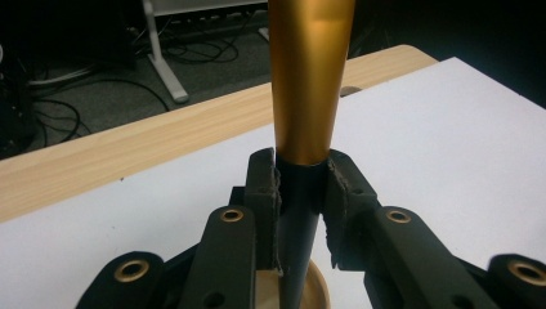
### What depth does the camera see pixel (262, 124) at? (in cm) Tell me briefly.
Pixel (262, 124) sits 37.7 cm from the camera.

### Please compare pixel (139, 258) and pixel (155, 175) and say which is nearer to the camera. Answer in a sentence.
Of pixel (139, 258) and pixel (155, 175), the one in front from the camera's view is pixel (139, 258).

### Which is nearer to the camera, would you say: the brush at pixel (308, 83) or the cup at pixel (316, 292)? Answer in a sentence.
In the depth comparison of the brush at pixel (308, 83) and the cup at pixel (316, 292), the closer one is the brush.

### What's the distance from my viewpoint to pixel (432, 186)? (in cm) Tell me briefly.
Pixel (432, 186) lies at roughly 31.5 cm from the camera.

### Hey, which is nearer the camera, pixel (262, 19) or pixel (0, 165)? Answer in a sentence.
Of pixel (0, 165) and pixel (262, 19), the one nearer the lens is pixel (0, 165).

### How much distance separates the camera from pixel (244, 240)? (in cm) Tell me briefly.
The distance from the camera to pixel (244, 240) is 6.3 cm.

